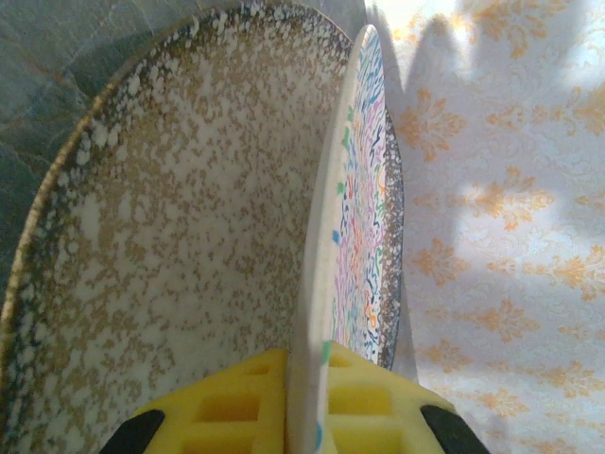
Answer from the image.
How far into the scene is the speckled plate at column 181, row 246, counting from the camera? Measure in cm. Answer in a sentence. Seen from the camera, the speckled plate at column 181, row 246 lies at a depth of 11.8 cm.
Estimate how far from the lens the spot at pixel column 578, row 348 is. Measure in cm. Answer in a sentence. The spot at pixel column 578, row 348 sits 35.7 cm from the camera.
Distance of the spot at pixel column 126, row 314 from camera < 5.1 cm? no
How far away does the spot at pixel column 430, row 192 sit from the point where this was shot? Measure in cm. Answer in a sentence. The camera sees the spot at pixel column 430, row 192 at a depth of 33.0 cm.
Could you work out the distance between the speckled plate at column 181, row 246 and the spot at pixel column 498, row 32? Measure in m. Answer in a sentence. The real-world distance between the speckled plate at column 181, row 246 and the spot at pixel column 498, row 32 is approximately 0.251 m.
